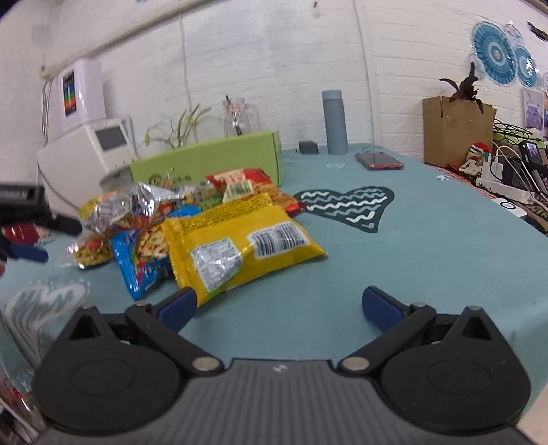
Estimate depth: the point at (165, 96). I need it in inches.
32.9

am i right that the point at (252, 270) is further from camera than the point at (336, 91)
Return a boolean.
False

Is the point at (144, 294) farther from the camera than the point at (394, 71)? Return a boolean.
False

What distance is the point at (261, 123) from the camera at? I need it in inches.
34.4

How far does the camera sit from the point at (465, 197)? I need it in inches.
11.3

